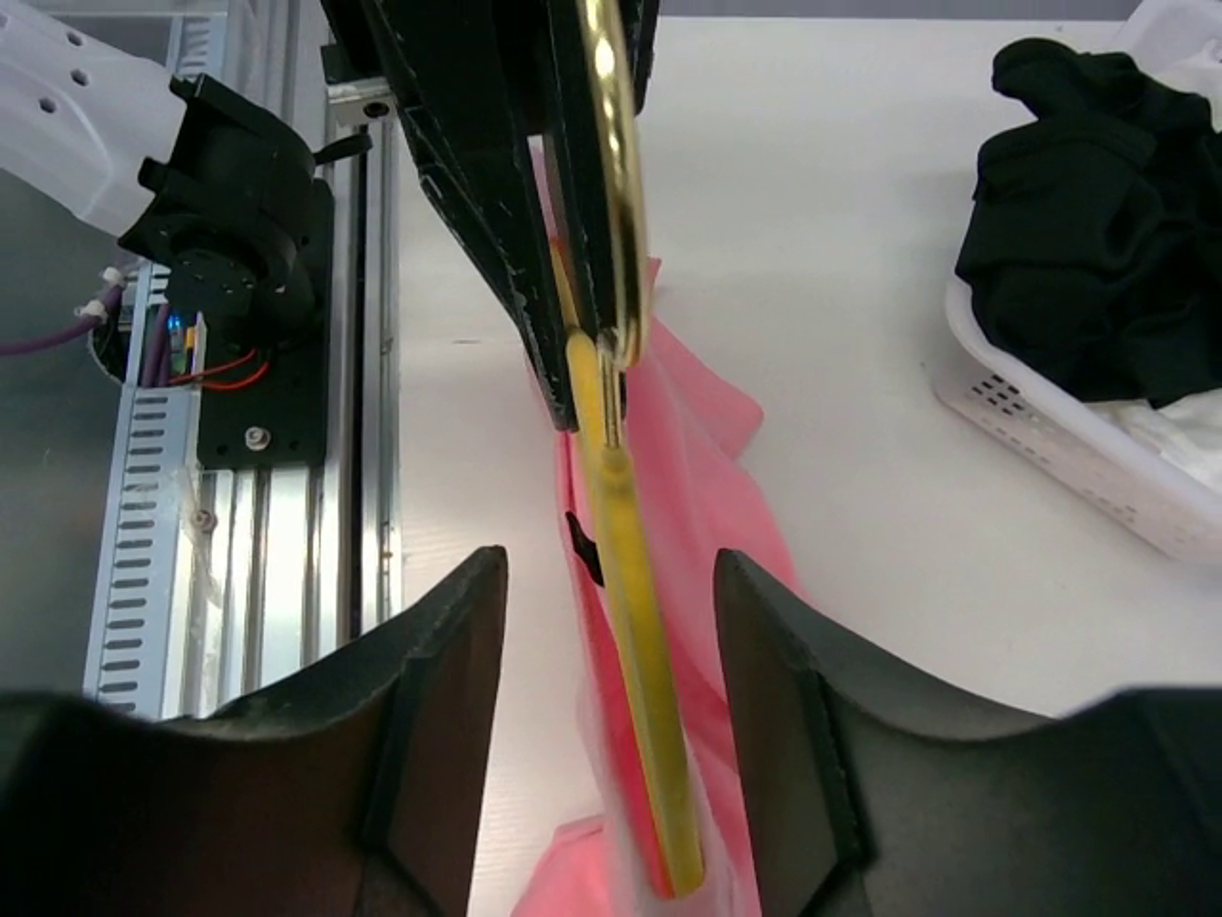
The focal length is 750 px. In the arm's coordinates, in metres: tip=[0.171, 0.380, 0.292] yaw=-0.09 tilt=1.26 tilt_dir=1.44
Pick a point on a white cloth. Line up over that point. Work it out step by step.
White cloth: at (1180, 430)
Where the gripper would land: (609, 564)
Gap right in the image ≈ 0.331 m
Gap up in the image ≈ 0.128 m
Image right, in the arm's axes = (cos(yaw), sin(yaw)) = (cos(-0.09), sin(-0.09)) = (0.996, -0.090)
Image up, in the arm's axes = (-sin(yaw), cos(yaw)) = (0.090, 0.996)
Move = gap right * image right + gap up * image up = 0.331 * (0.996, -0.090) + 0.128 * (0.090, 0.996) = (0.341, 0.098) m
Goal = tip + move = (0.171, 0.380) + (0.341, 0.098) = (0.512, 0.478) m
Distance to move = sqrt(0.341^2 + 0.098^2) = 0.355 m
Lined up before the move (within 0.02 m)? 0.355 >= 0.02, so no
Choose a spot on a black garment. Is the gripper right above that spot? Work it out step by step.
Black garment: at (1093, 247)
Where the gripper would land: (609, 564)
Gap right in the image ≈ 0.244 m
Gap up in the image ≈ 0.190 m
Image right, in the arm's axes = (cos(yaw), sin(yaw)) = (cos(-0.09), sin(-0.09)) = (0.996, -0.090)
Image up, in the arm's axes = (-sin(yaw), cos(yaw)) = (0.090, 0.996)
Move = gap right * image right + gap up * image up = 0.244 * (0.996, -0.090) + 0.190 * (0.090, 0.996) = (0.260, 0.167) m
Goal = tip + move = (0.171, 0.380) + (0.260, 0.167) = (0.431, 0.547) m
Distance to move = sqrt(0.260^2 + 0.167^2) = 0.309 m
Lined up (within 0.02 m)? 0.309 >= 0.02, so no
